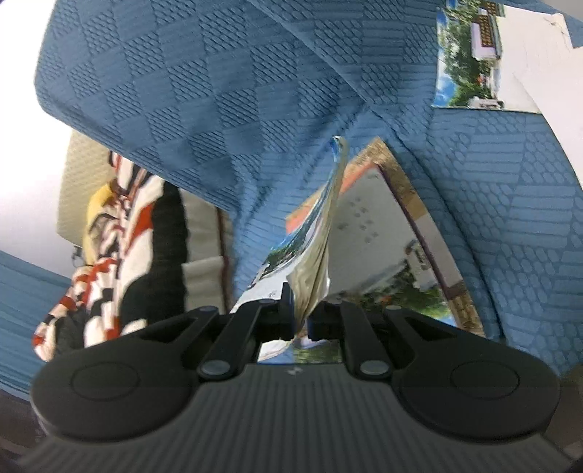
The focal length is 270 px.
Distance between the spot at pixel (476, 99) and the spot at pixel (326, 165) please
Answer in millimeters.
242 mm
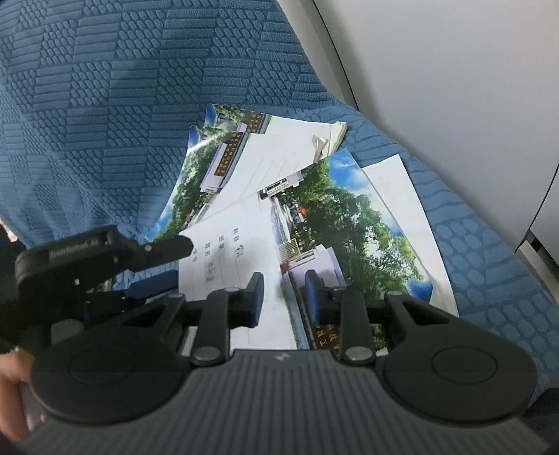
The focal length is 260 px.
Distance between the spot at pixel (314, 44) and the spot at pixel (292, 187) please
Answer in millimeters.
279 mm
